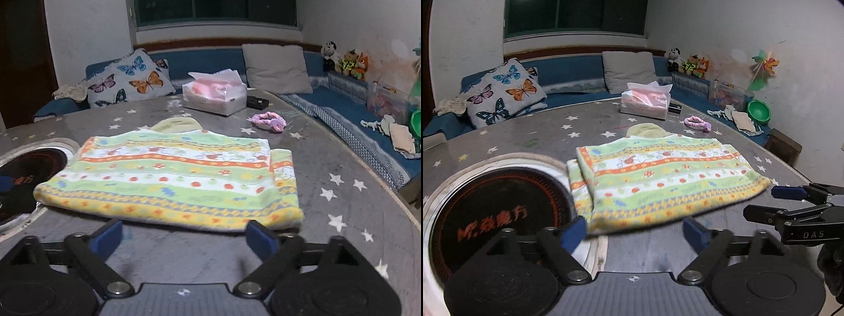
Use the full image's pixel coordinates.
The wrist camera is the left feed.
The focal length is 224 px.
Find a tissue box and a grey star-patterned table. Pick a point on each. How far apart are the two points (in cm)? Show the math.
Tissue box: at (214, 96), depth ~ 44.5 cm
Grey star-patterned table: at (334, 153), depth ~ 30.4 cm
Difference across the image ~ 22.1 cm
Depth difference = 44.5 - 30.4 = 14.1 cm
Total distance = sqrt(difference across the image**2 + depth difference**2) = sqrt(22.1**2 + 14.1**2) = 26.2 cm
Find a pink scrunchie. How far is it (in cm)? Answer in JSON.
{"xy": [269, 120], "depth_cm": 37.4}
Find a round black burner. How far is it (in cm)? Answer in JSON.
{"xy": [34, 165], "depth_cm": 36.1}
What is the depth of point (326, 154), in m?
0.302
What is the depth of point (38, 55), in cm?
176.6
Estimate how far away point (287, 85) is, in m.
1.679
